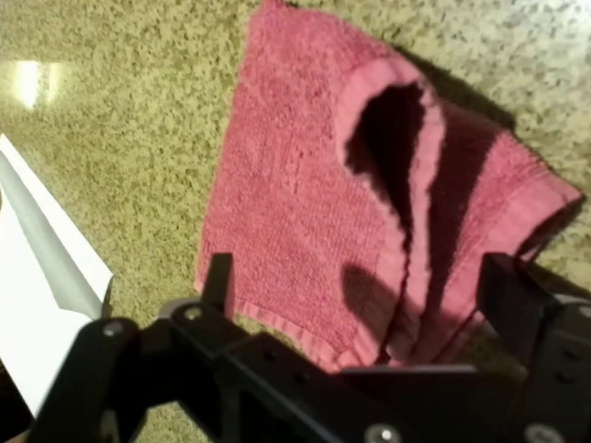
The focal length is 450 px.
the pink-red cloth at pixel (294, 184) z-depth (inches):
8.2
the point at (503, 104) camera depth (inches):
6.4
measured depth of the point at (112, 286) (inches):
15.9
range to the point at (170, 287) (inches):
13.2
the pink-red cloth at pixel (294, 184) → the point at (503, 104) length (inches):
3.5
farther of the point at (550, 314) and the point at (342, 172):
point at (342, 172)
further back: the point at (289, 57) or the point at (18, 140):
point at (18, 140)
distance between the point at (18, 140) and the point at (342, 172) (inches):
18.3
